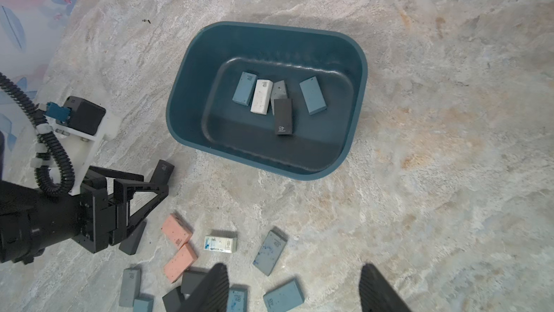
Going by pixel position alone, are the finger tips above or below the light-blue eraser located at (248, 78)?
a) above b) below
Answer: b
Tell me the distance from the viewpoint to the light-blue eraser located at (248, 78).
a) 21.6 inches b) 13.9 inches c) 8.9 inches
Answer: b
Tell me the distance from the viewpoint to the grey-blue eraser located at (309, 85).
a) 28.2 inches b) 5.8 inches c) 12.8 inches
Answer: c
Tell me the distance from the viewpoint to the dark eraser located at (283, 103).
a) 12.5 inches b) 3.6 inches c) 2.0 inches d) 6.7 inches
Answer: a
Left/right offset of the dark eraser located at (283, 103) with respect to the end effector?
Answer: 0.7 inches to the left.
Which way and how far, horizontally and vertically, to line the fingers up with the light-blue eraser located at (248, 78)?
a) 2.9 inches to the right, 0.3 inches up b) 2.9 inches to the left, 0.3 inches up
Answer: b
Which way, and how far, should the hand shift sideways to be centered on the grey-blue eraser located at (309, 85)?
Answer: 0.6 inches to the right.
